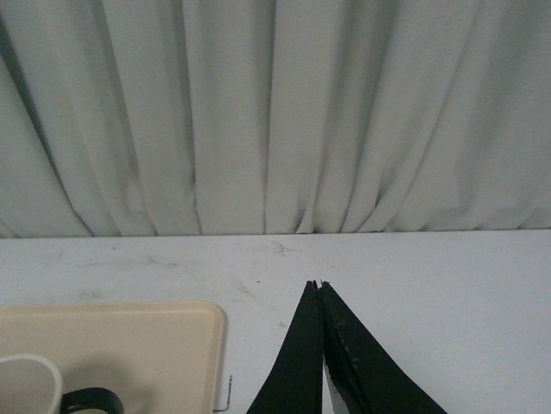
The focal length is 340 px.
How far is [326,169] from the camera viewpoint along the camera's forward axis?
1.609 feet

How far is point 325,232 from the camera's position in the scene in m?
0.576

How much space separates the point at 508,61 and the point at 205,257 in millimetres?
477

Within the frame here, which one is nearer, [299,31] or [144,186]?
[299,31]

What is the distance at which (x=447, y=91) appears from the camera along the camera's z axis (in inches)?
16.04

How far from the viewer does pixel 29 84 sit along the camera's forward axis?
406 millimetres

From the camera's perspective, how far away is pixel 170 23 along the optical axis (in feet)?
1.203

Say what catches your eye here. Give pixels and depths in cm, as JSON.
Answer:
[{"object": "mug", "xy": [26, 383], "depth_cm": 28.0}, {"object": "plate", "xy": [130, 346], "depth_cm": 38.6}, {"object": "handle", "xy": [90, 401], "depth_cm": 26.0}]

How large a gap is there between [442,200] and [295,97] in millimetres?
291

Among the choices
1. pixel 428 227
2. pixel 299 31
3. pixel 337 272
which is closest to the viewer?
pixel 299 31

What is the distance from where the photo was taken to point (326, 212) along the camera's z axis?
542mm

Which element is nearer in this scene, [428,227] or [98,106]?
[98,106]

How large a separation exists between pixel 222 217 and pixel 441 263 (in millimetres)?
341

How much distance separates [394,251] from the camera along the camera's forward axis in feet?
1.765

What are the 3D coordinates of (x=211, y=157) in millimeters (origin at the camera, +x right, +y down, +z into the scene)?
(-87, -72, 462)

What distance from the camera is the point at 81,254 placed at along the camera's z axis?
1.718 feet

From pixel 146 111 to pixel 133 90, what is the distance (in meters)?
0.027

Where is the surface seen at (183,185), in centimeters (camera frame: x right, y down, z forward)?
(-13.3, -3.6, 49.4)
